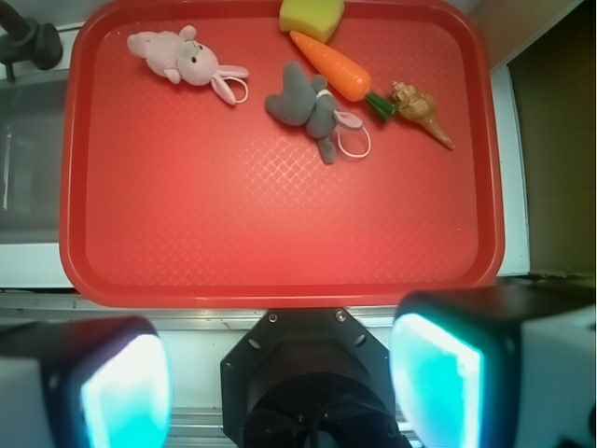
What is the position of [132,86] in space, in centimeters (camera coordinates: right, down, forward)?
(-14.4, -13.6, 28.5)

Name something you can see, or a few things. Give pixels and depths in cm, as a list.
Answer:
- tan shell-like toy (422,111): 27.0 cm
- pink bunny (182,59): 25.6 cm
- yellow sponge (312,14): 26.8 cm
- grey plush (304,102): 25.1 cm
- orange carrot (332,64): 27.0 cm

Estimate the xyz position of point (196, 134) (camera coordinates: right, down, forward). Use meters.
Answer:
(-0.081, -0.087, 0.284)

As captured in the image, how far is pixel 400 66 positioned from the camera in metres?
0.293

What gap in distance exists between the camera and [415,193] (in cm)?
28.8

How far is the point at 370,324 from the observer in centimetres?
28.4

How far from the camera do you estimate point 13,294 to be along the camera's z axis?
0.283 m

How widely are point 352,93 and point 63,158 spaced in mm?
265

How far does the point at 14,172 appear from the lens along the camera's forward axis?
0.955ft

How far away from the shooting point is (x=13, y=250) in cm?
28.6

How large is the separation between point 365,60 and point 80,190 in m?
0.296

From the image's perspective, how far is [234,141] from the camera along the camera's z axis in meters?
0.284

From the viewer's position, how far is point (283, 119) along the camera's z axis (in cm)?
27.1

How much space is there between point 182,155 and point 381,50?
0.717 ft

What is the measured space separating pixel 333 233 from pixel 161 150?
17.6cm
